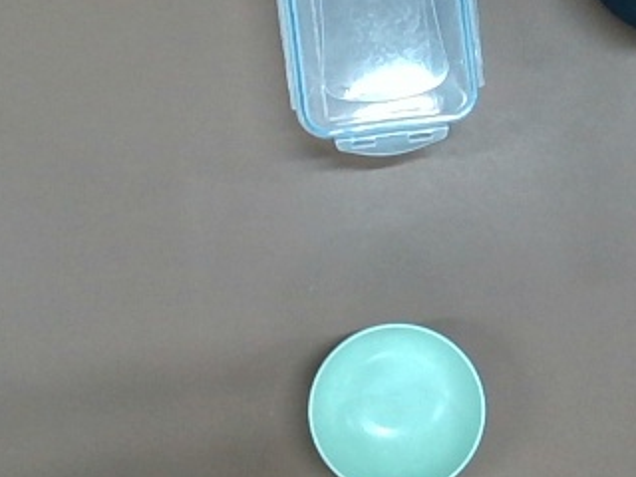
Operator: Estimate depth: point column 615, row 358. [inches] Return JSON.
Robot: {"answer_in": 24.5}
Operator: At what distance from the camera does point column 513, row 8 appear? [inches] Return JSON.
Robot: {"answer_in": 24.6}
Operator: How far is point column 148, row 183 from me, looking through this camera? [inches] Return JSON.
Robot: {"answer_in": 25.1}
